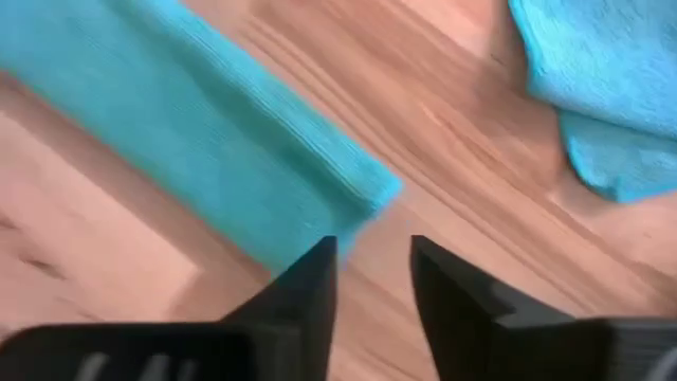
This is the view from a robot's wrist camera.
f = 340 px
### Would the hand remain short of the small turquoise towel @ x=128, y=62 following a 5 inches forward move along its axis?
No

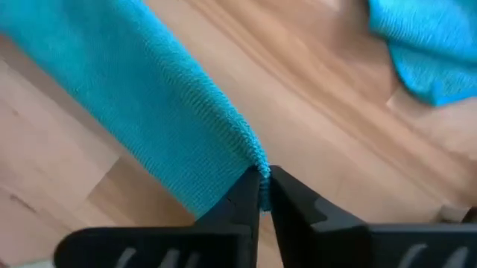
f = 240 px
### Would the hand remain short of the small turquoise towel @ x=100, y=43 following a 1 inch forward move along its axis?
Yes

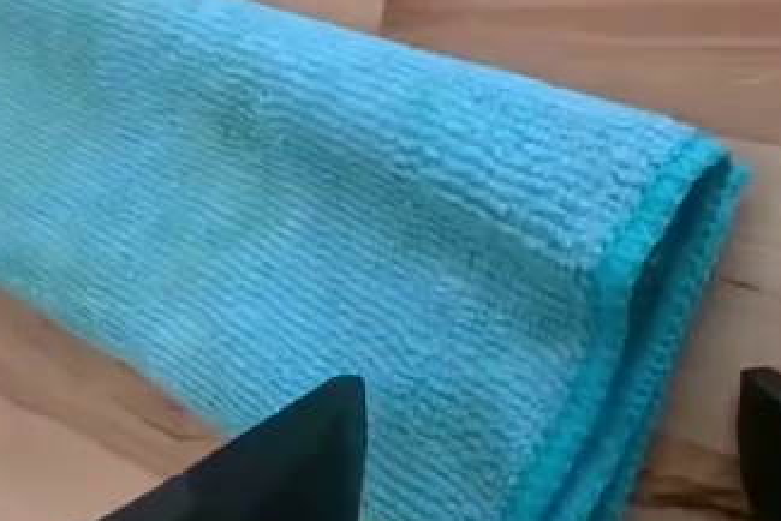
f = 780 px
### Would the hand remain short of the turquoise towel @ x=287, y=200 following a 2 inches forward move along its axis?
No

